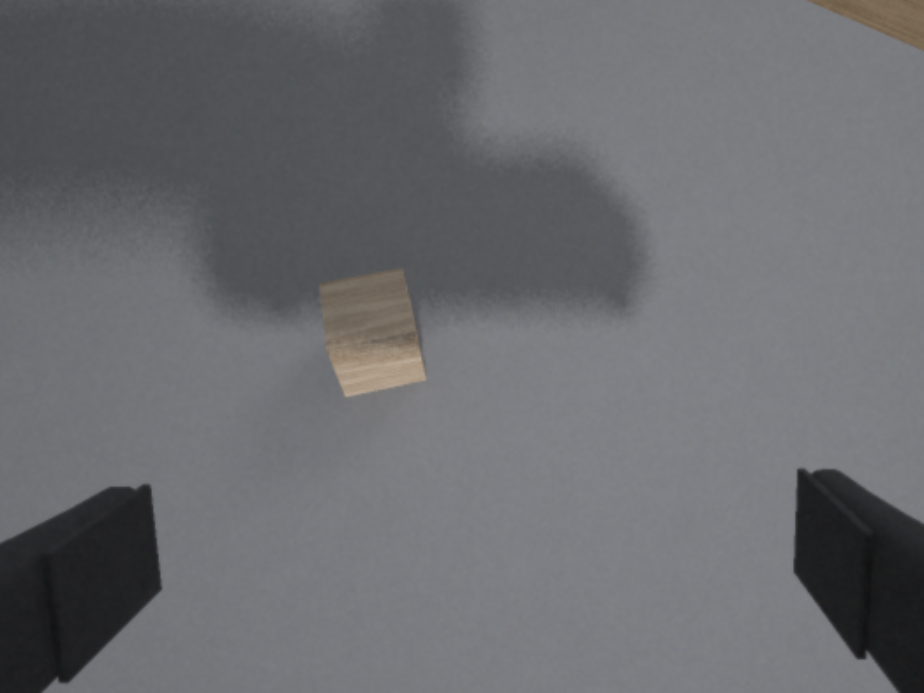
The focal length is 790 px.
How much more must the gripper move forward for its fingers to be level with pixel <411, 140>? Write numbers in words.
Twenty-two centimetres.
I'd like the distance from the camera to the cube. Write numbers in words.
Twenty-four centimetres.
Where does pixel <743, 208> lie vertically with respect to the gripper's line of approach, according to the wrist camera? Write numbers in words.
Up: five centimetres.
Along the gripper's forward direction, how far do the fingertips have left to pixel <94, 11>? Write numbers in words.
Thirty centimetres.
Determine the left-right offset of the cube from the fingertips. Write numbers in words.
Left: four centimetres.
